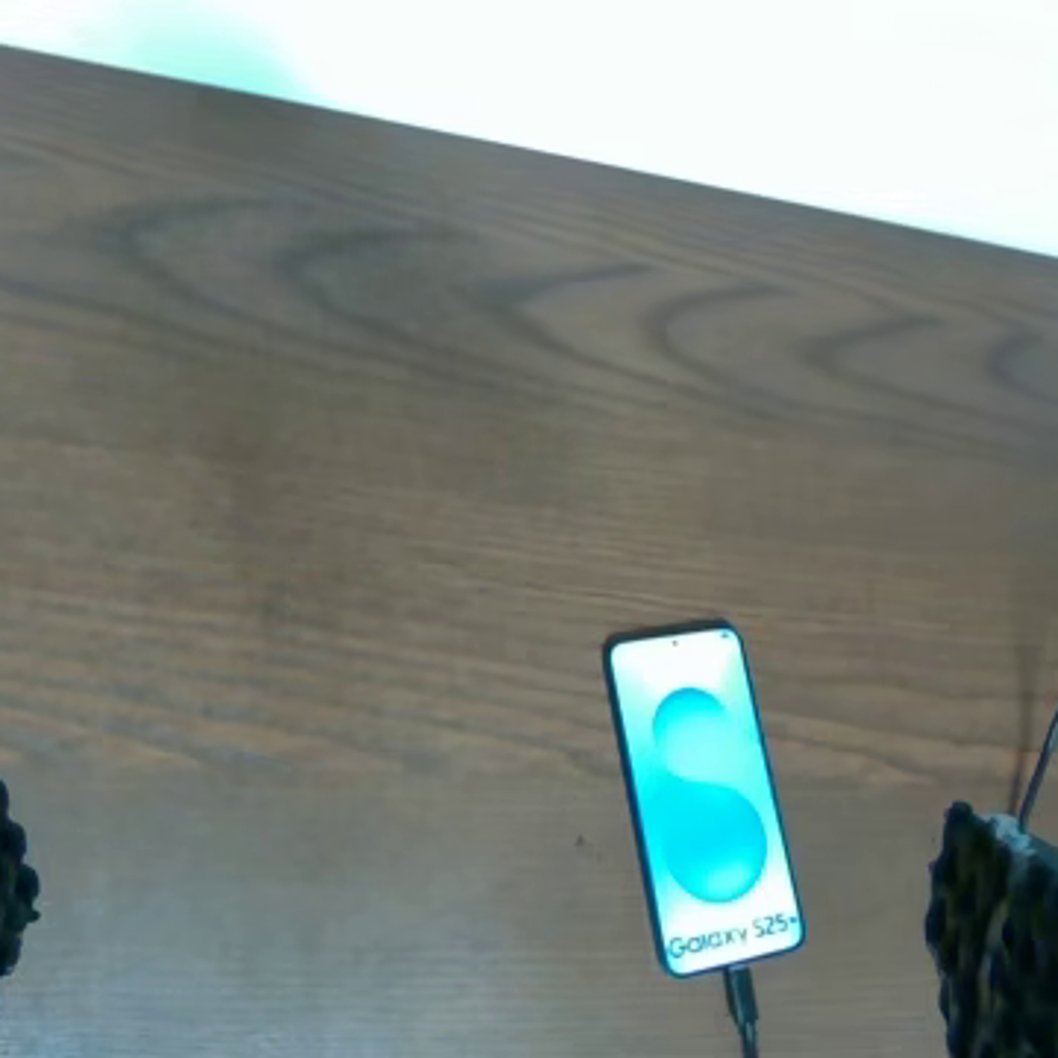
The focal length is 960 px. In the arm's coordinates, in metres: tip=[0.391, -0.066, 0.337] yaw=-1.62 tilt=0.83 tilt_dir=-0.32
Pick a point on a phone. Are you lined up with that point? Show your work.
Phone: pixel (692, 739)
Spot straight below the gripper: (253, 857)
Gap right in the image ~ 0.205 m
Gap up in the image ~ 0.058 m
Image right, in the arm's axes = (cos(yaw), sin(yaw)) = (cos(-1.62), sin(-1.62)) = (-0.049, -0.999)
Image up, in the arm's axes = (-sin(yaw), cos(yaw)) = (0.999, -0.049)
Move = gap right * image right + gap up * image up = 0.205 * (-0.049, -0.999) + 0.058 * (0.999, -0.049) = (0.048, -0.208) m
Target = tip + move = (0.391, -0.066) + (0.048, -0.208) = (0.439, -0.274) m
Length of the move = sqrt(0.048**2 + (-0.208)**2) = 0.213 m
Lined up (within 0.02 m)? 0.213 >= 0.02, so no
